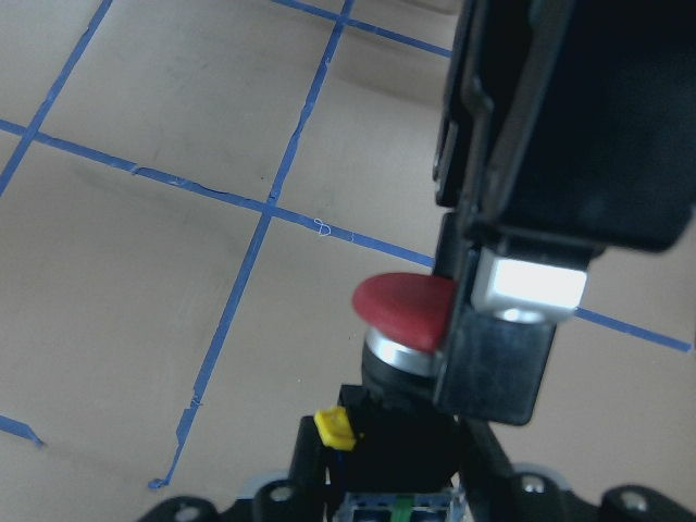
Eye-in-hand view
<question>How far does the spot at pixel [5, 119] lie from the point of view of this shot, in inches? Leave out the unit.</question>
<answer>18.8</answer>
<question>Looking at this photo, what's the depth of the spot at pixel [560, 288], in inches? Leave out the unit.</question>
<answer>3.8</answer>
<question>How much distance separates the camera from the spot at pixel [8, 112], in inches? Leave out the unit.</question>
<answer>18.9</answer>
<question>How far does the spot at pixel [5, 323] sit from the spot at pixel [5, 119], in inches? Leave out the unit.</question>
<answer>7.8</answer>
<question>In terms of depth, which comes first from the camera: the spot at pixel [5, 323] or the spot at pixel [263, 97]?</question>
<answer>spot at pixel [5, 323]</answer>
